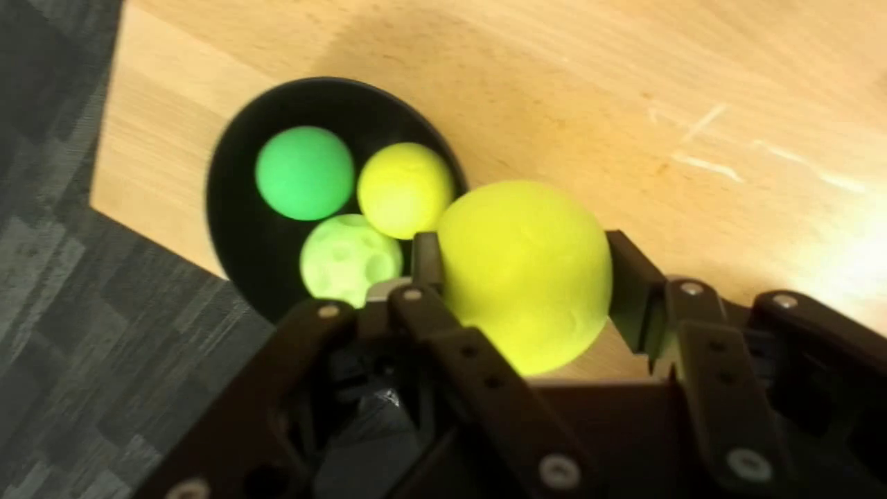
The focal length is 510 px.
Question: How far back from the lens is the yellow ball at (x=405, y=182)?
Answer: 29 centimeters

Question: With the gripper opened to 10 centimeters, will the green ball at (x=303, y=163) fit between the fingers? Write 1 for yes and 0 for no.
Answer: 1

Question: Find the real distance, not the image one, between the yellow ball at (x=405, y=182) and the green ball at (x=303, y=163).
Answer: 6 centimeters

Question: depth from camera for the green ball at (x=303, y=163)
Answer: 30 centimeters

